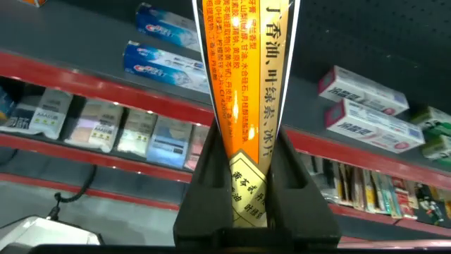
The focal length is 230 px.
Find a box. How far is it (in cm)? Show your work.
Pixel: (354, 120)
Edges: (328, 110), (420, 144)
Span in pixels = sqrt((420 - 328)^2 + (144 - 110)^2) = 98 px
True span ≈ 19.6 cm
Depth = focal length * true span / span in pixels = 230 * 19.6 / 98 = 46.0 cm
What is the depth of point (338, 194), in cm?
89.9
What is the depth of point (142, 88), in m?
0.391
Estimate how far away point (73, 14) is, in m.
0.416
